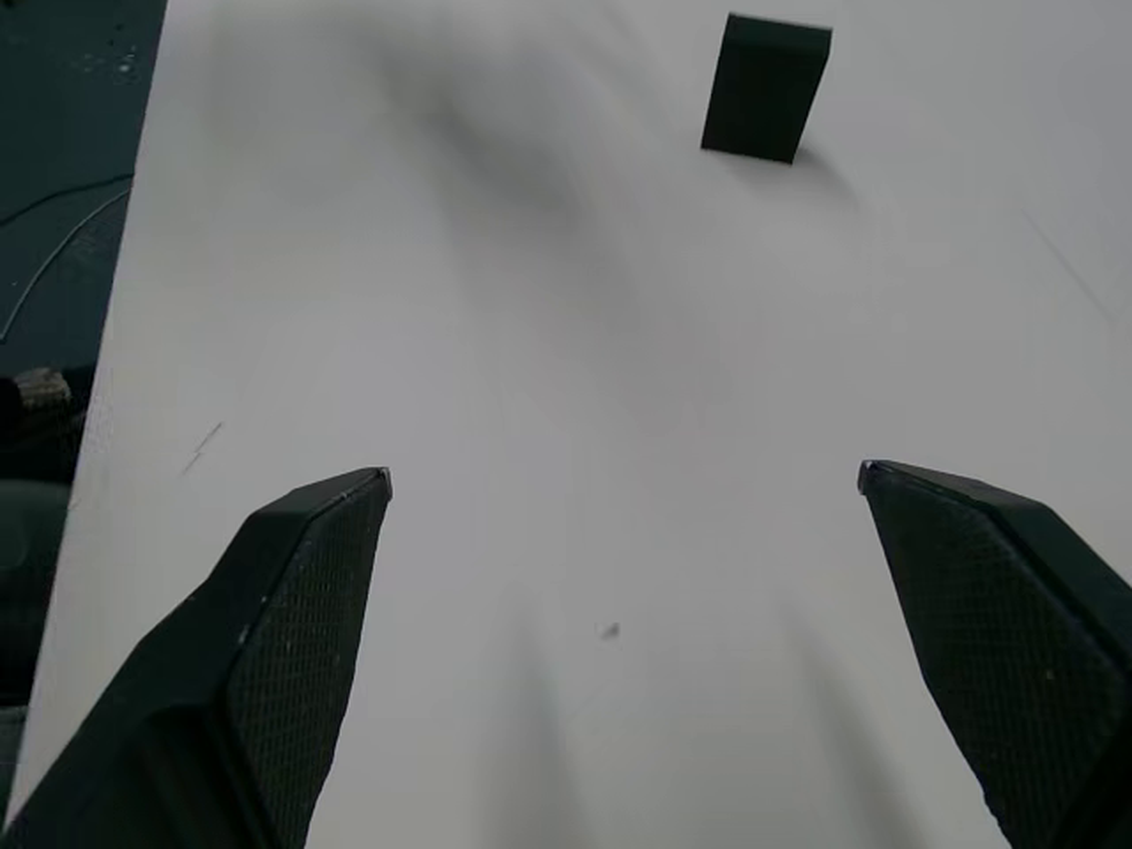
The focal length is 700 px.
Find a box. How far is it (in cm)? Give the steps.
Pixel: (763, 87)
Edges: (715, 78), (812, 98)
Size in pixels = √((812 − 715)² + (98 − 78)²) = 99 px
Real size ≈ 4.1 cm
Distance = focal length × real size ÷ size in pixels = 700 × 4.1 ÷ 99 = 29.0 cm
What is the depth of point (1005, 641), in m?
0.07
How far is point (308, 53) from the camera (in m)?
0.35
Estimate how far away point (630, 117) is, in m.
0.33
